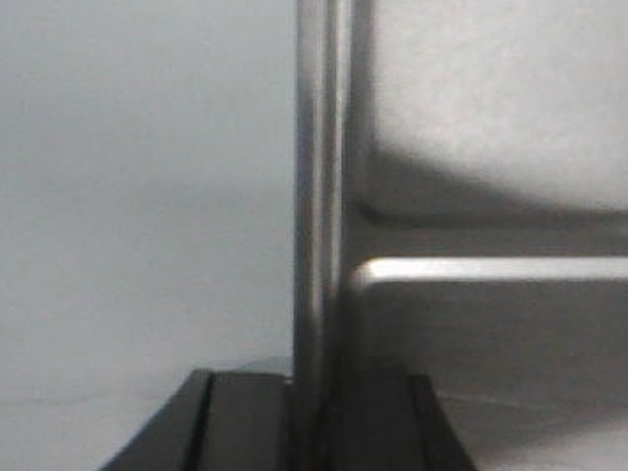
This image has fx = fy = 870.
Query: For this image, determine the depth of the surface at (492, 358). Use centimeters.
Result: approx. 13.4 cm
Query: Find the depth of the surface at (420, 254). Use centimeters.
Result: approx. 12.7 cm
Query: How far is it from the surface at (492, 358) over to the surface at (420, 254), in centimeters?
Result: approx. 2.1 cm
